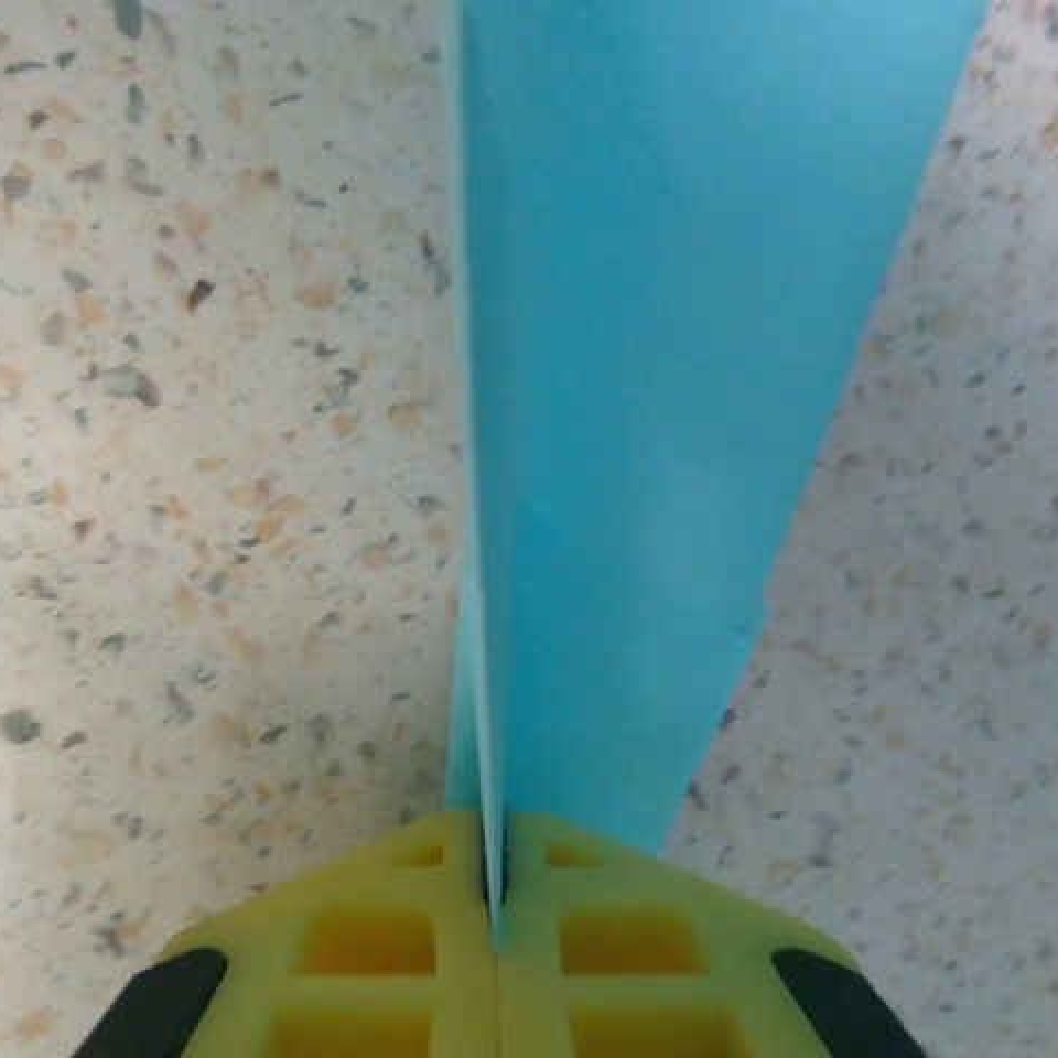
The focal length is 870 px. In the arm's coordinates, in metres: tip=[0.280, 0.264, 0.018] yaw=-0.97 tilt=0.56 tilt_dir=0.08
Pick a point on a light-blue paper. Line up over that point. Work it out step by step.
Light-blue paper: at (693, 170)
Going straight down, the gripper lands at: (475, 834)
Offset right in the picture ≈ 0.027 m
Offset up in the picture ≈ 0.080 m
Picture right, in the arm's axes = (cos(yaw), sin(yaw)) = (cos(-0.97), sin(-0.97)) = (0.565, -0.825)
Picture up, in the arm's axes = (-sin(yaw), cos(yaw)) = (0.825, 0.565)
Move = offset right × picture right + offset up × picture up = 0.027 × (0.565, -0.825) + 0.080 × (0.825, 0.565) = (0.081, 0.023) m
Target = tip + move = (0.280, 0.264) + (0.081, 0.023) = (0.361, 0.287) m
Distance to move = √(0.081² + 0.023²) = 0.084 m
Lined up to begin with (within 0.02 m)? 0.084 ≥ 0.02, so no
